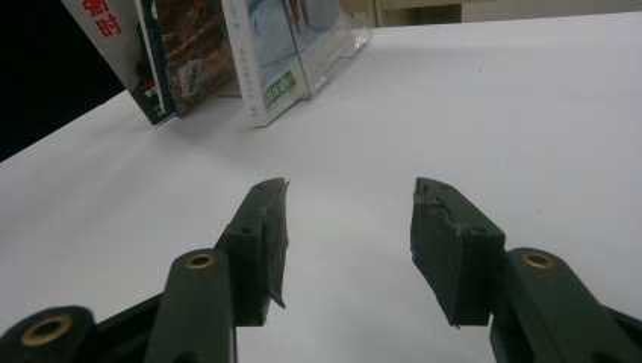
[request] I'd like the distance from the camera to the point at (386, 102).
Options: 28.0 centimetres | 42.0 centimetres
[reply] 28.0 centimetres
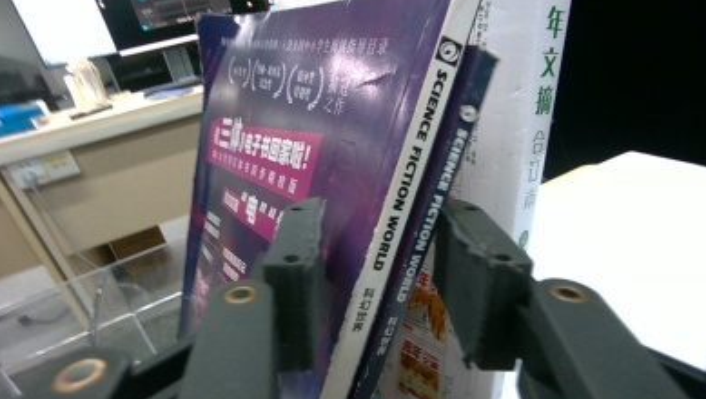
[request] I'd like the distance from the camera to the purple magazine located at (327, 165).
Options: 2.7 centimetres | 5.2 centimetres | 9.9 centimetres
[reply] 9.9 centimetres
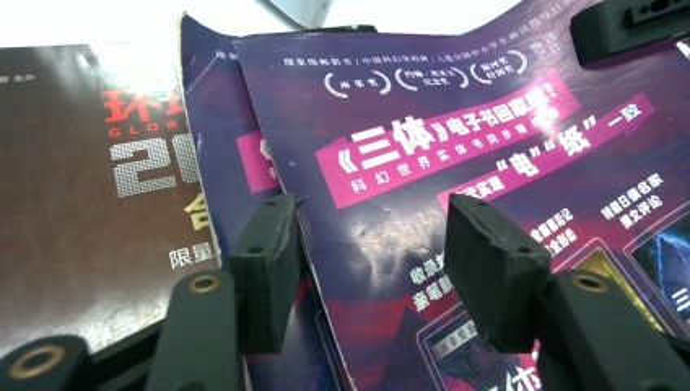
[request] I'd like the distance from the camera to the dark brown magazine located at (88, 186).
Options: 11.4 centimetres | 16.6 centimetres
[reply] 11.4 centimetres
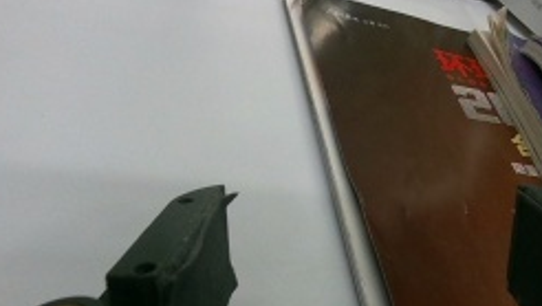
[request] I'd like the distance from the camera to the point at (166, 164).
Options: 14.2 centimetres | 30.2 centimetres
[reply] 14.2 centimetres
